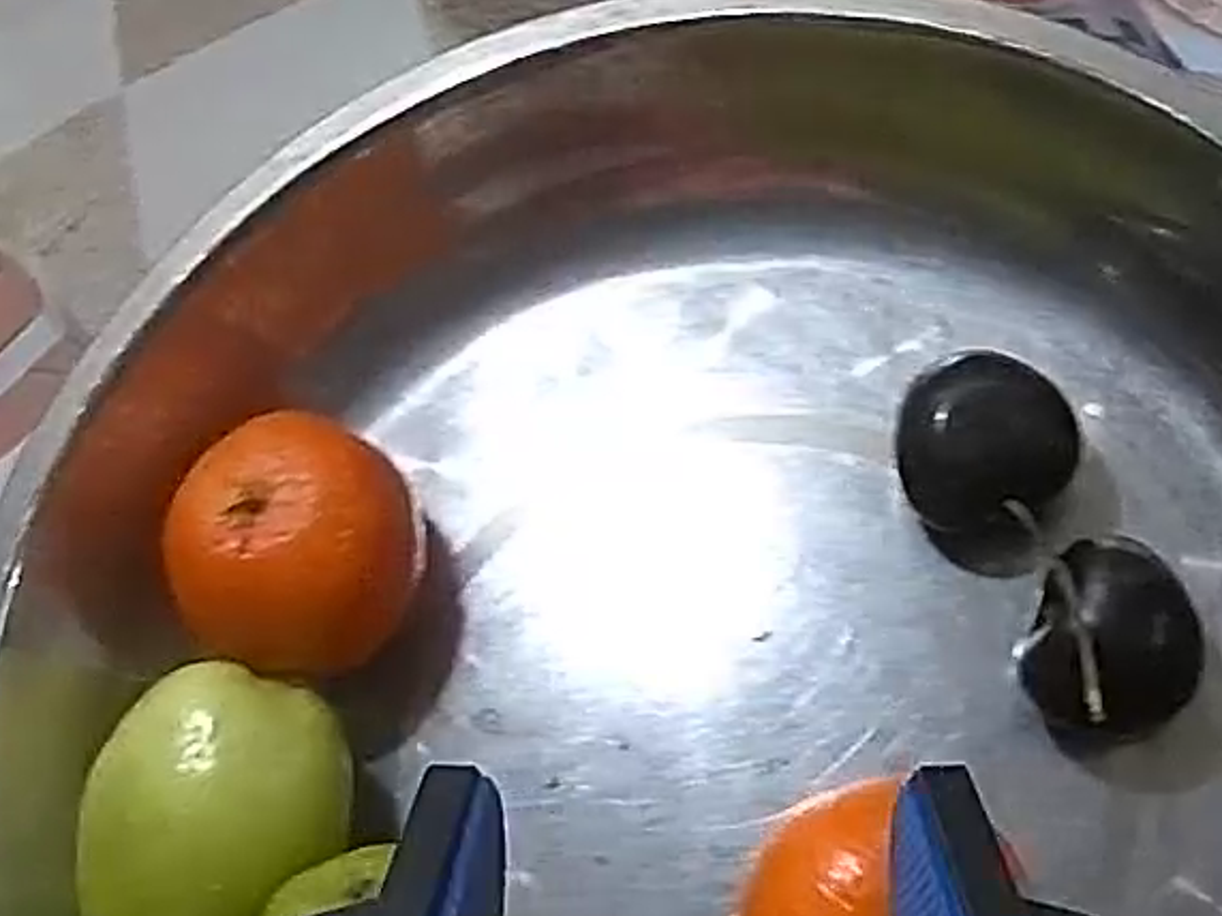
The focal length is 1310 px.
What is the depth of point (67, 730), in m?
0.19
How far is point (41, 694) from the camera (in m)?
0.19
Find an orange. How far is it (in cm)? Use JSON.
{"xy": [292, 536], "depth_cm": 17.9}
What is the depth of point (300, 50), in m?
0.25
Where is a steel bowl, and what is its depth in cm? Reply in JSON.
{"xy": [638, 266], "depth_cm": 21.8}
